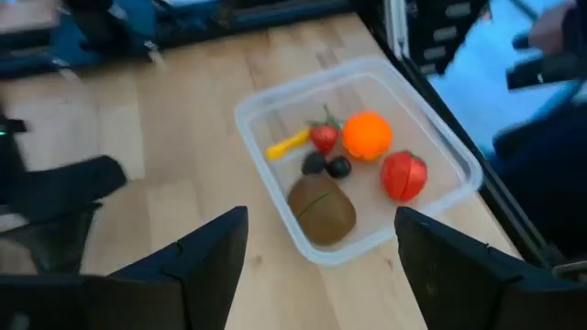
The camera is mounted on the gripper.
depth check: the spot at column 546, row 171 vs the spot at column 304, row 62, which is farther the spot at column 546, row 171
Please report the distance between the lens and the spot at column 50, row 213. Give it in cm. 18.8 cm
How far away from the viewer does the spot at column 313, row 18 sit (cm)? 42.6 cm
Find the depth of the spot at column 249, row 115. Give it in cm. 34.5 cm
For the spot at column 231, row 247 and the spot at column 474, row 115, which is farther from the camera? the spot at column 474, row 115
